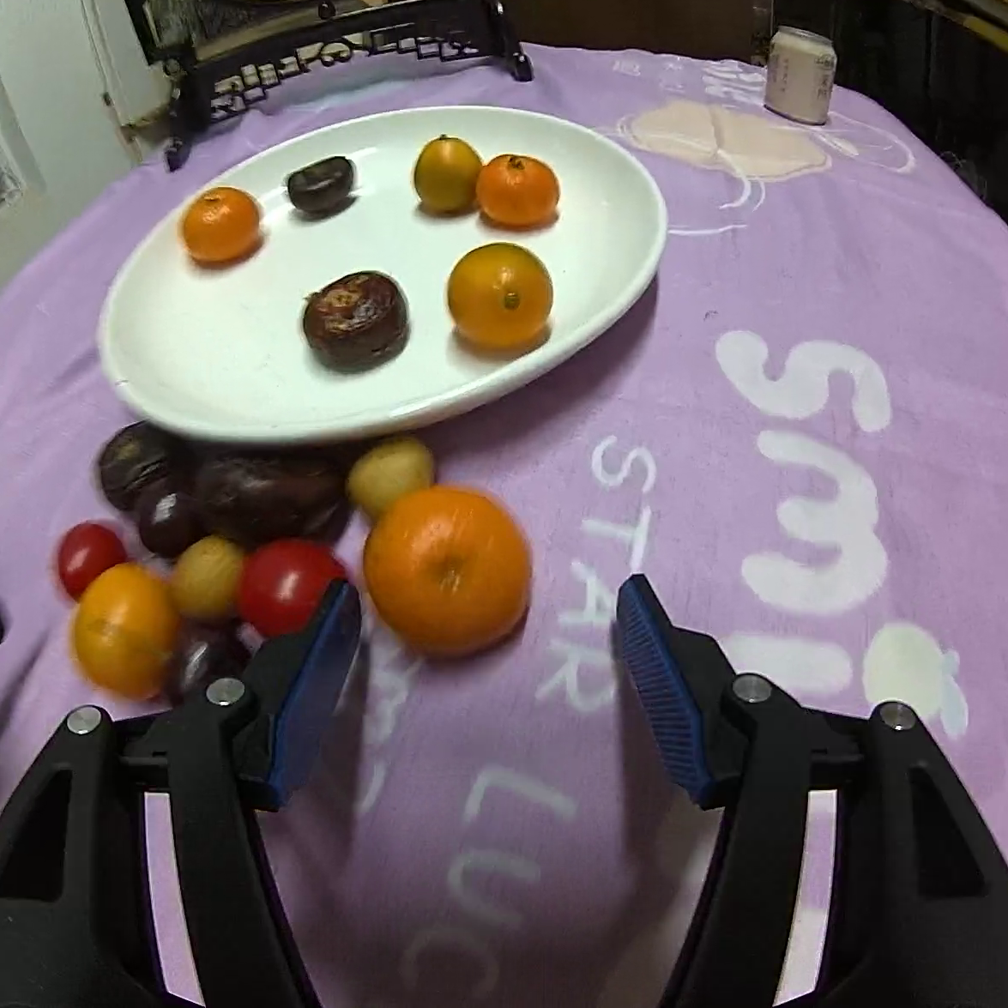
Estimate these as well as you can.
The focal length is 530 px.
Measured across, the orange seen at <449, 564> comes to 37 mm.
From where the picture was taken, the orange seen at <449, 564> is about 110 mm away.
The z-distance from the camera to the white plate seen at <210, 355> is 198 mm.
